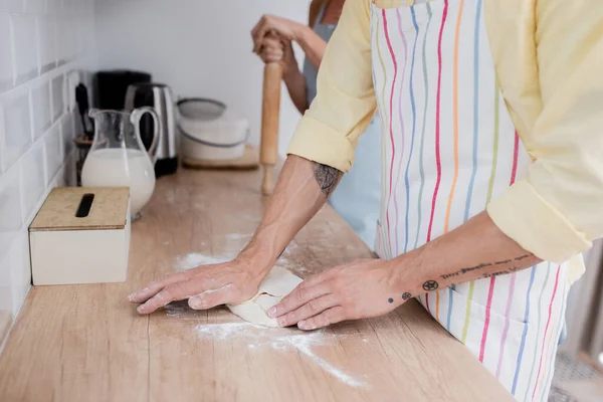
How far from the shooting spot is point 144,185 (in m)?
1.13

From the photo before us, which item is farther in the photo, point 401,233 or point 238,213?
point 238,213

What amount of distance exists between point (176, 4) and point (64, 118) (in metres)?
0.74

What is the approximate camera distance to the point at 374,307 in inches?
29.5

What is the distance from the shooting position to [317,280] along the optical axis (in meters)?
0.78

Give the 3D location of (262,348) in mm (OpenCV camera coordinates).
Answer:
(-44, 169, 702)

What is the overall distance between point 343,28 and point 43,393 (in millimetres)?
683

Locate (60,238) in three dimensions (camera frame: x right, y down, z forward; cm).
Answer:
(-33, 5, 84)

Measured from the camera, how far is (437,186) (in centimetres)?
79

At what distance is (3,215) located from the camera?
2.34 ft

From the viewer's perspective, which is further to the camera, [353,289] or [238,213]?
[238,213]

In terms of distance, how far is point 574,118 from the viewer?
613mm

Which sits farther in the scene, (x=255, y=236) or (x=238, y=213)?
(x=238, y=213)

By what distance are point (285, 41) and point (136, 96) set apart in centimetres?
38

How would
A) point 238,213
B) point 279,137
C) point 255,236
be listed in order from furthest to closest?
point 279,137 > point 238,213 > point 255,236

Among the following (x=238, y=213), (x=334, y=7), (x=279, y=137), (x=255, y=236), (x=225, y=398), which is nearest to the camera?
(x=225, y=398)

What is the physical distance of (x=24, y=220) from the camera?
816 mm

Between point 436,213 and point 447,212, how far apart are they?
0.05 feet

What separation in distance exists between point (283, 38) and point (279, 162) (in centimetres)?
45

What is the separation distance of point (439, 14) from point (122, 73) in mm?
1127

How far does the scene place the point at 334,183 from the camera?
100cm

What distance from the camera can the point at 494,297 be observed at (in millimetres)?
754

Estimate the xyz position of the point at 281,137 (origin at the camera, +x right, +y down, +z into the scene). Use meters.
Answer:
(-0.07, -0.22, 2.08)
